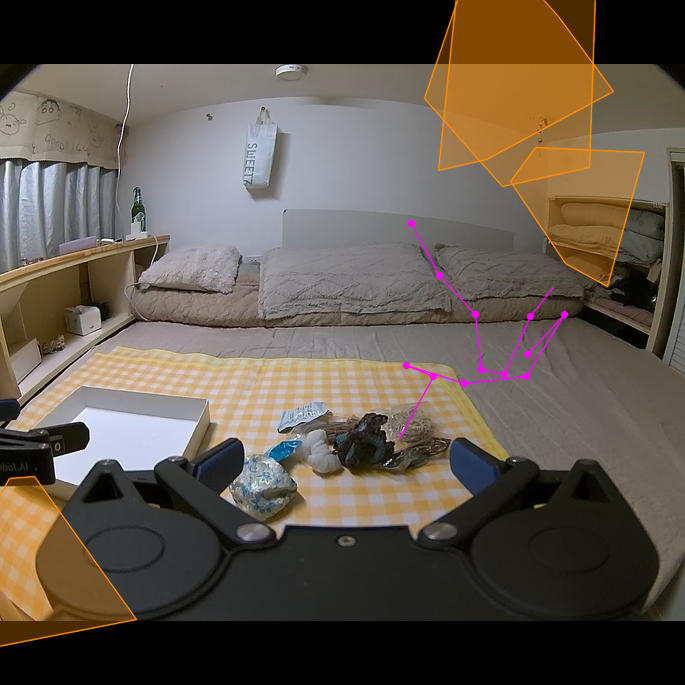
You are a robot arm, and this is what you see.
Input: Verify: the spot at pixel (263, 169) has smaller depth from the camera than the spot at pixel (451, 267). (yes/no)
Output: Yes
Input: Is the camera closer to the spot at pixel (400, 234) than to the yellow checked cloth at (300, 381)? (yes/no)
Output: No
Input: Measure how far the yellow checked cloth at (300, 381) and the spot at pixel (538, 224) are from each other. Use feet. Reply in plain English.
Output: About 5.1 feet.
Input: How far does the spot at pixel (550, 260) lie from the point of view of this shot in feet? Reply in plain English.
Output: The depth is 4.2 feet.
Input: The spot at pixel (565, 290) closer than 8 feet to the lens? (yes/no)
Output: Yes
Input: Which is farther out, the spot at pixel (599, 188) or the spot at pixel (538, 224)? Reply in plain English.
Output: The more distant is the spot at pixel (538, 224).
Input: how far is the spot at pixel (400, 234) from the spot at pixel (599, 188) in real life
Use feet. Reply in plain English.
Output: It comes to 3.4 feet.
